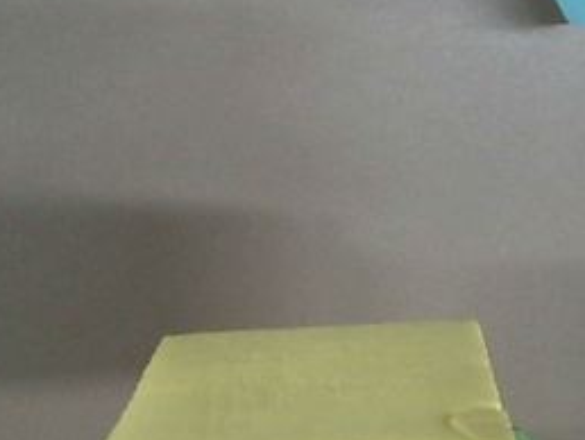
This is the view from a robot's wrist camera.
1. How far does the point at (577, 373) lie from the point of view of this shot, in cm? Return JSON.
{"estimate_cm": 31.9}
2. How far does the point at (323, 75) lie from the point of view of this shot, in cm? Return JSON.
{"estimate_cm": 29.2}
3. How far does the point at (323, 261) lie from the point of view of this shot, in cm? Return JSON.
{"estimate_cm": 30.9}
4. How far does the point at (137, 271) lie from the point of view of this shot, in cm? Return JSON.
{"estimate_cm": 31.1}
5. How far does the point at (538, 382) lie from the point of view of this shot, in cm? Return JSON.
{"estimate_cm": 32.0}
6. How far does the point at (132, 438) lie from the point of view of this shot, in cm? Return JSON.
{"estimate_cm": 13.5}
